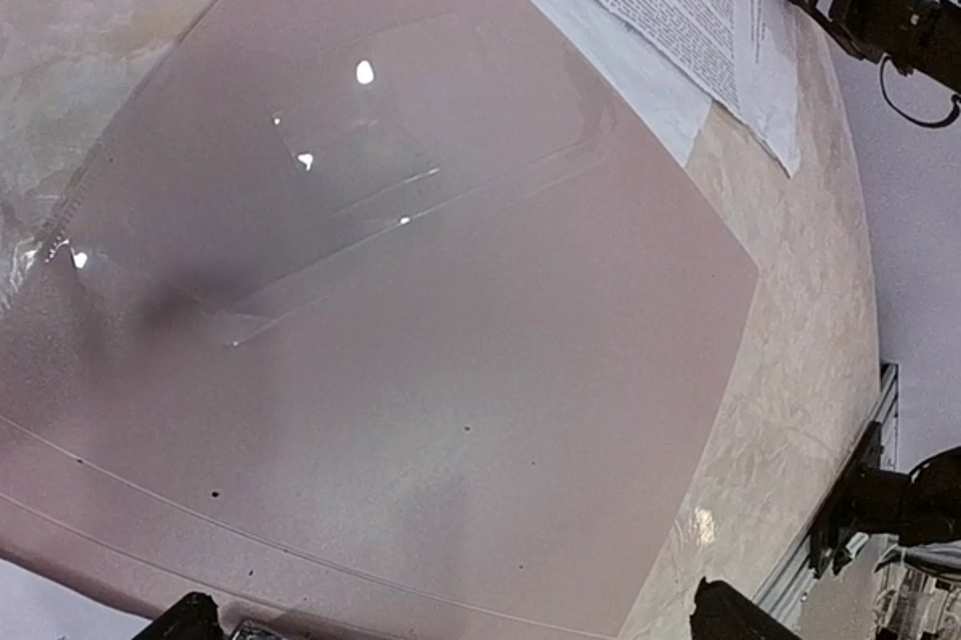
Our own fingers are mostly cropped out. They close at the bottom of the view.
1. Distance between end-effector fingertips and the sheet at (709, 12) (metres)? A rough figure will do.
0.36
